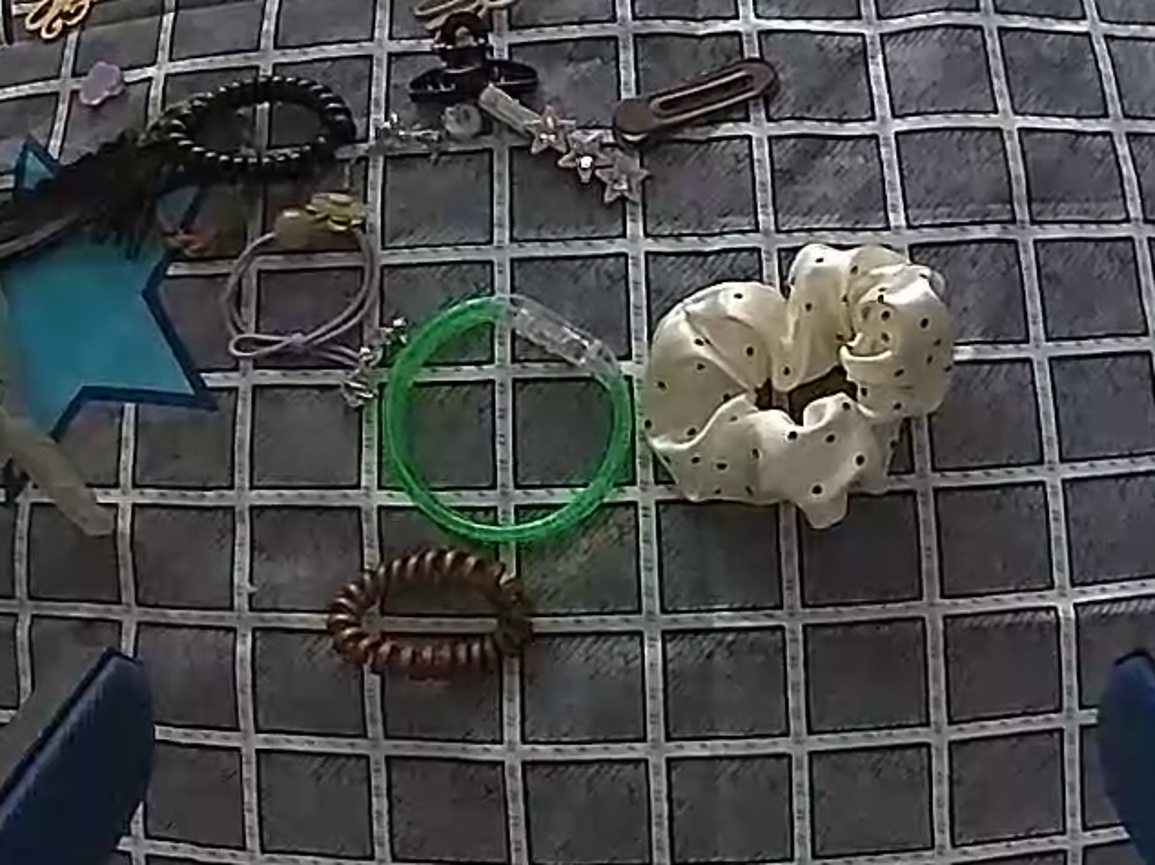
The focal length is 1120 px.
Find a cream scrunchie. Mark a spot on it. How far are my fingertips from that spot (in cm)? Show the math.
Where the fingertips would meet: pixel (629, 646), depth ≈ 12.9 cm
Cream scrunchie: pixel (868, 315), depth ≈ 31.1 cm
Forward = object depth - fingertip depth = 31.1 - 12.9 = 18.2 cm
Right of the fingertips ≈ 6.9 cm
Down from the fingertips ≈ -4.3 cm
Straight-line distance = √(forward² + right² + down²) = √(18.2² + 6.9² + (-4.3)²) = 19.9 cm
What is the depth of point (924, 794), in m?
0.312
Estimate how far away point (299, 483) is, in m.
0.345
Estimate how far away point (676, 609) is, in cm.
33.0
